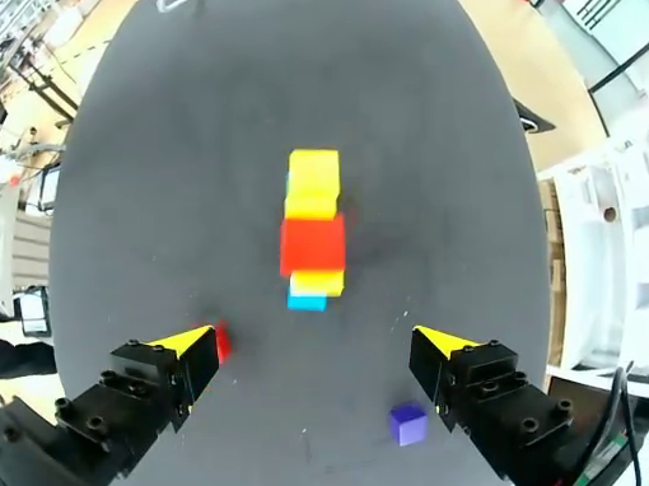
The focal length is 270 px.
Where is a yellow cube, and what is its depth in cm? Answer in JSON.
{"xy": [306, 283], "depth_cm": 15.7}
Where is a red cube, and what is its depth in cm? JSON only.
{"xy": [313, 246], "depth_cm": 14.8}
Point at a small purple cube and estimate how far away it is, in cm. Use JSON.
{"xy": [407, 417], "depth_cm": 20.8}
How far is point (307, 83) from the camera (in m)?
0.273
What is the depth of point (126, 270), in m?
0.224
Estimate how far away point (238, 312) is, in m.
0.230
